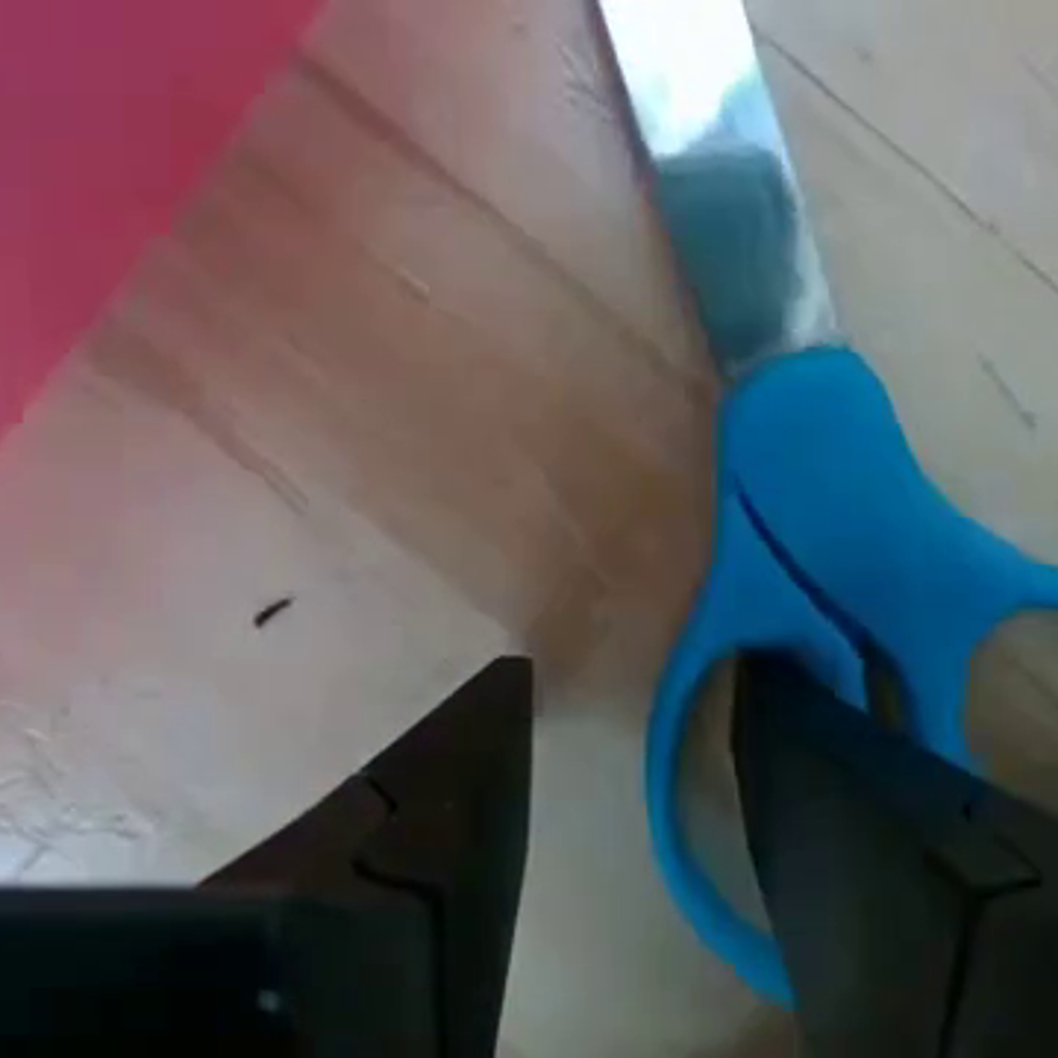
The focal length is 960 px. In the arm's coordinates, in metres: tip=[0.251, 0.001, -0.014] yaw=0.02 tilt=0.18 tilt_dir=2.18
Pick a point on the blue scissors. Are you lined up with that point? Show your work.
Blue scissors: pixel (871, 636)
Spot straight below the gripper: (639, 695)
Gap right in the image ≈ 0.024 m
Gap up in the image ≈ 0.009 m
Image right, in the arm's axes = (cos(yaw), sin(yaw)) = (cos(0.02), sin(0.02)) = (1.000, 0.020)
Image up, in the arm's axes = (-sin(yaw), cos(yaw)) = (-0.020, 1.000)
Move = gap right × image right + gap up × image up = 0.024 × (1.000, 0.020) + 0.009 × (-0.020, 1.000) = (0.024, 0.009) m
Target = tip + move = (0.251, 0.001) + (0.024, 0.009) = (0.275, 0.010) m
Length of the move = √(0.024² + 0.009²) = 0.026 m
Lined up (within 0.02 m)? 0.026 ≥ 0.02, so no
